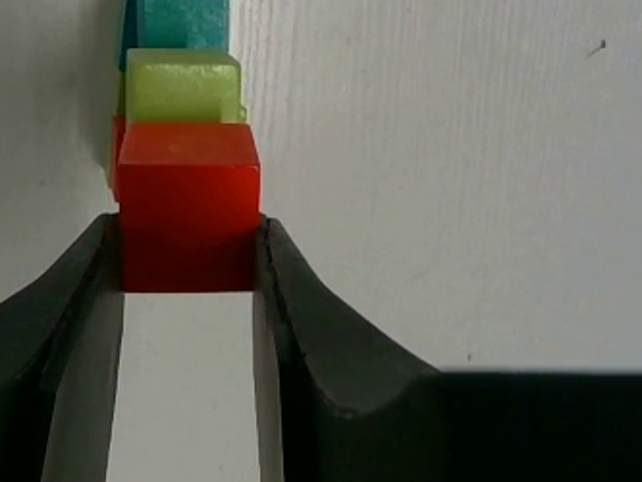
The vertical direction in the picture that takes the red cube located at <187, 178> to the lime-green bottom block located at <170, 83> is up.
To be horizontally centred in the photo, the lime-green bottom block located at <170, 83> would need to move right.
